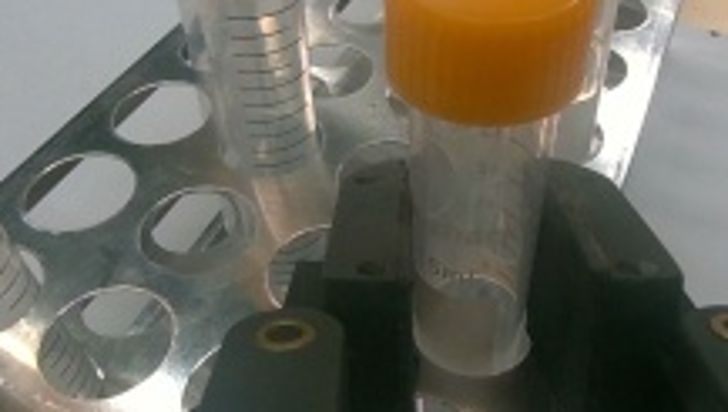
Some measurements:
If you stretched a string from the spot at pixel <323, 229> straight to the spot at pixel <347, 58>, how long would it be?
(A) 2.3 centimetres (B) 3.3 centimetres (C) 4.7 centimetres (D) 1.6 centimetres
(C) 4.7 centimetres
Could you figure out which of the spot at pixel <323, 229> and the spot at pixel <202, 118> is farther away?
(A) the spot at pixel <323, 229> (B) the spot at pixel <202, 118>
(B) the spot at pixel <202, 118>
Report the depth value at the spot at pixel <692, 356>.
(A) 6.8 centimetres (B) 9.6 centimetres
(A) 6.8 centimetres
Please report the distance between the lens and the spot at pixel <347, 58>.
(A) 33.3 centimetres (B) 15.3 centimetres (C) 22.5 centimetres (D) 49.2 centimetres
(B) 15.3 centimetres
In three-dimensional space, how far apart are the spot at pixel <689, 252> and the spot at pixel <202, 118>?
(A) 70.0 centimetres (B) 24.7 centimetres (C) 41.6 centimetres (D) 14.7 centimetres
(D) 14.7 centimetres
What's the depth of the spot at pixel <689, 252> in this frame?
(A) 12.8 centimetres (B) 21.0 centimetres
(B) 21.0 centimetres
